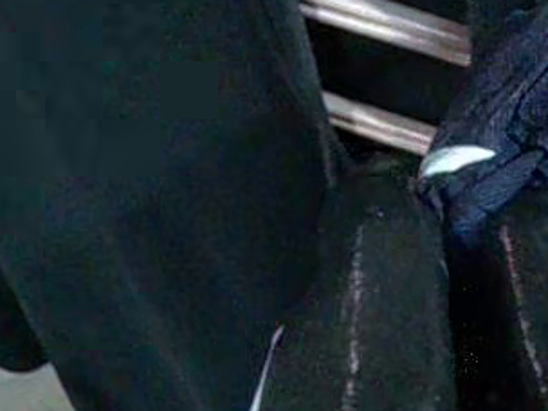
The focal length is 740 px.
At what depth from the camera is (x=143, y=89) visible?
0.685 feet

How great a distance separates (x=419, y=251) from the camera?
6.9 centimetres

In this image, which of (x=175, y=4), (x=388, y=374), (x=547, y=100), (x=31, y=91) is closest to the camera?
(x=388, y=374)

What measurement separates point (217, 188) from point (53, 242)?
0.11m

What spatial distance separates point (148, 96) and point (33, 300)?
0.18 m

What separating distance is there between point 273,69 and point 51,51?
0.08 metres

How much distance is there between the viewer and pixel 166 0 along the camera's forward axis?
0.601ft

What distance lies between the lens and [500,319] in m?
0.07

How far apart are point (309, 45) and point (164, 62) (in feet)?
0.14

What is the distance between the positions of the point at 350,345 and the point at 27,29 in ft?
0.62

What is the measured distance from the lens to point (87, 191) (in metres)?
0.27

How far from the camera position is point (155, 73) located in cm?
20.1

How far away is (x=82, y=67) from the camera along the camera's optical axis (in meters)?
0.22

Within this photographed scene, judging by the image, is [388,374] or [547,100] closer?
[388,374]

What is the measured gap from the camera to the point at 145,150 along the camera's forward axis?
0.23 metres

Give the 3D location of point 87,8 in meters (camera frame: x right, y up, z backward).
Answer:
(-0.049, 0.052, -0.201)

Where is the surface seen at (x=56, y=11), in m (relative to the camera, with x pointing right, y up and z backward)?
(-0.059, 0.053, -0.210)

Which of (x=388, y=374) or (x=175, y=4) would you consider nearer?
(x=388, y=374)

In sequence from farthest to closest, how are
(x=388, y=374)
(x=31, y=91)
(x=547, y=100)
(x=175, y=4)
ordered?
(x=31, y=91)
(x=175, y=4)
(x=547, y=100)
(x=388, y=374)

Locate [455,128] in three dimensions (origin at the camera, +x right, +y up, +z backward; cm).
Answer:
(2.2, 0.9, -8.7)

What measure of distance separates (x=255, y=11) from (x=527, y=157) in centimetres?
10.3

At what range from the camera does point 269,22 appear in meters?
0.17
